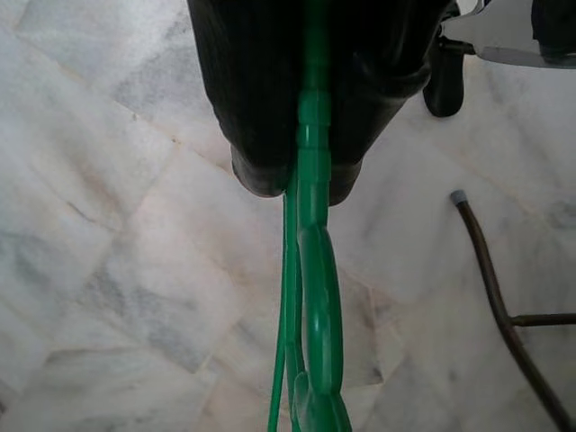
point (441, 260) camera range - 25.7 inches.
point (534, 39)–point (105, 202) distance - 24.8 inches.
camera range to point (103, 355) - 25.5 inches.
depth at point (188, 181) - 24.1 inches.
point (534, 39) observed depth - 13.1 inches.
